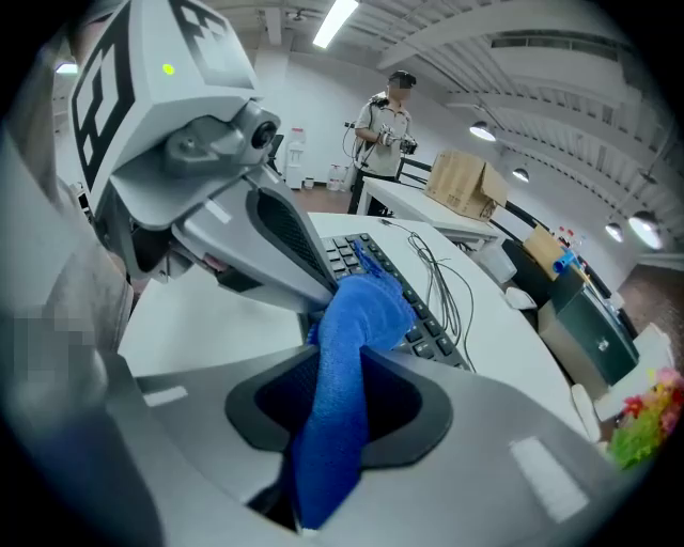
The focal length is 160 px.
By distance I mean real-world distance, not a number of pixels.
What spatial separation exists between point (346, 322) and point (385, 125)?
142.5 centimetres

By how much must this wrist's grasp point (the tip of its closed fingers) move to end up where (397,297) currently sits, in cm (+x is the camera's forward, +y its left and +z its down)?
(2.5, -5.3, -3.0)

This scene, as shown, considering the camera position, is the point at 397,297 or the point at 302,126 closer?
the point at 397,297

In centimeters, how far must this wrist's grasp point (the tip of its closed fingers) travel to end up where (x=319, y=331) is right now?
1.4

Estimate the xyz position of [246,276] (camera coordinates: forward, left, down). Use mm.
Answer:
(68, 45, 3)

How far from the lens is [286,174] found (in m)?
2.65

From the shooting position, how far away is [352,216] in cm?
37.0

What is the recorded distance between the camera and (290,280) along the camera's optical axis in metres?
0.09

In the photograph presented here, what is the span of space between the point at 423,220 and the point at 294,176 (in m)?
2.93

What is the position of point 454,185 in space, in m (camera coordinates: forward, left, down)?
(0.699, -0.595, -0.450)

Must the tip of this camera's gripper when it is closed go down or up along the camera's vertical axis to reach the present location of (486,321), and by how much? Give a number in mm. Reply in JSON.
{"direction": "down", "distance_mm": 25}

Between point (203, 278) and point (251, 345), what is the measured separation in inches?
4.48

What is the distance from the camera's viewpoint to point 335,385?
3.13 inches

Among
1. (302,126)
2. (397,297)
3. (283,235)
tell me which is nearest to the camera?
(283,235)

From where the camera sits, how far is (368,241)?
0.24 metres

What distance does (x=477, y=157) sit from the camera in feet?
1.78

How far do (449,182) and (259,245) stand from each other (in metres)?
1.01

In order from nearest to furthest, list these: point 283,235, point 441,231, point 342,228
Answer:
1. point 283,235
2. point 342,228
3. point 441,231

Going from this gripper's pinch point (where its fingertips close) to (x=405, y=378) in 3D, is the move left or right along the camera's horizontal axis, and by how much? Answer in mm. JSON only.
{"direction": "right", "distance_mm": 34}

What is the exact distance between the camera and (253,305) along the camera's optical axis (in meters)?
0.15

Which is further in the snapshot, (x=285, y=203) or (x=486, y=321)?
(x=486, y=321)

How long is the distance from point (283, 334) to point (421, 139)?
4.25m

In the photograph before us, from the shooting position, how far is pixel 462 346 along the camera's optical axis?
0.513 ft

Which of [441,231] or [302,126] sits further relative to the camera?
[302,126]

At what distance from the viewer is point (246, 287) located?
2.99 inches

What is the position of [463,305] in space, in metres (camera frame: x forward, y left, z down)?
(0.211, -0.185, 0.054)

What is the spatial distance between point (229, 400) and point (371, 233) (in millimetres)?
322
